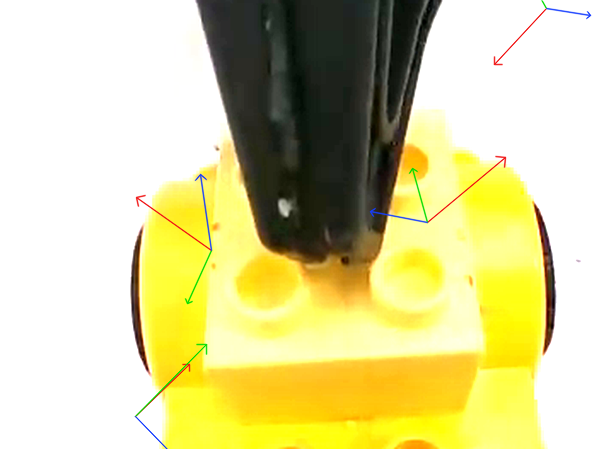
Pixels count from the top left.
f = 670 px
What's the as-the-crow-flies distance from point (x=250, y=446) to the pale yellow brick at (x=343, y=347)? They're about 2.2 centimeters apart.
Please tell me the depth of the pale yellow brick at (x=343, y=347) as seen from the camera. Roughly 7.4 centimeters.
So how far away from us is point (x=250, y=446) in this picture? It's 8.6 centimeters away.
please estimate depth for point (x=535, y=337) Close to 9.0 centimeters.
